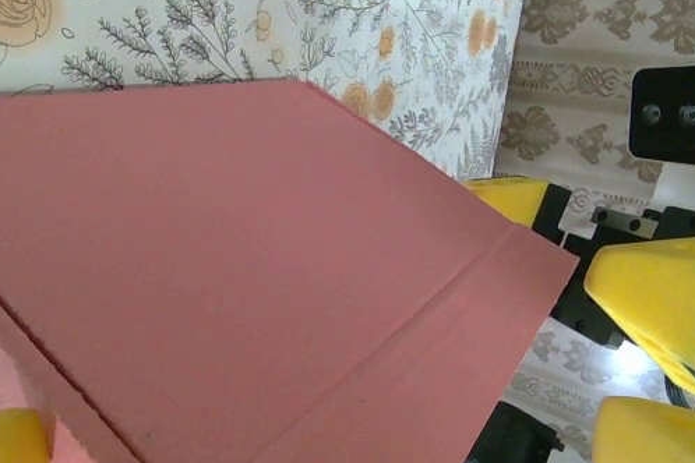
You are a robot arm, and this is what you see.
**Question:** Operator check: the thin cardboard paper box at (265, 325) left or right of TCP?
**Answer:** Should be left.

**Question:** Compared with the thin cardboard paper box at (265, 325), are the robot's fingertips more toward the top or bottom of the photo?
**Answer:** The robot's fingertips are closer to the bottom edge than the thin cardboard paper box at (265, 325).

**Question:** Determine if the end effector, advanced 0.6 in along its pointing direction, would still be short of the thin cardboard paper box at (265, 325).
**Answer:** Yep.

